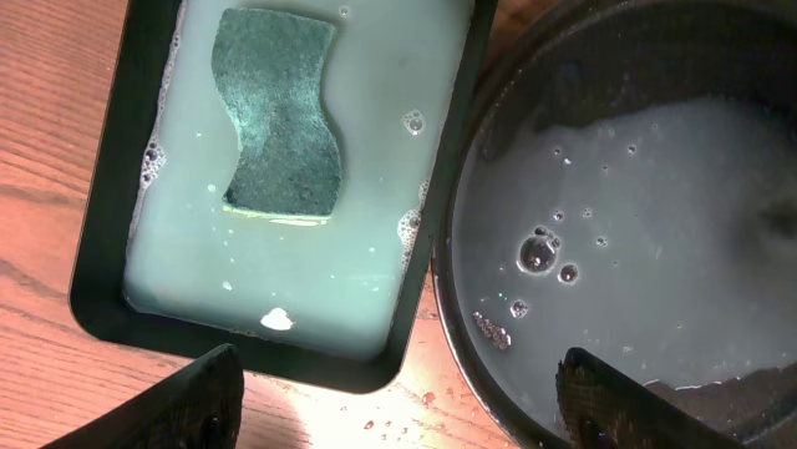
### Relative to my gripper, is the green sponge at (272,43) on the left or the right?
left

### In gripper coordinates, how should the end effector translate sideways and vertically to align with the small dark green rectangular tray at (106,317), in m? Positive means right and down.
(-0.175, 0.081)

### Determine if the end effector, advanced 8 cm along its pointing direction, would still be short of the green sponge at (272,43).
yes

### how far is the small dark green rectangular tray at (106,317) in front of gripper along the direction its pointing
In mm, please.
118

